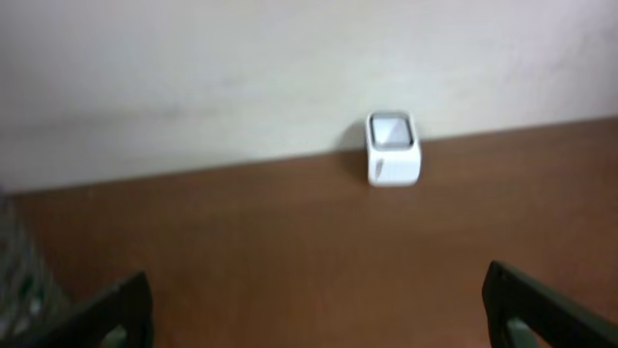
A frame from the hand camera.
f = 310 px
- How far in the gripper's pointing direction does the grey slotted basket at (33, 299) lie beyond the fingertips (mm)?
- 144 mm
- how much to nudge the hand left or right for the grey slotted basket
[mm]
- left by 265 mm
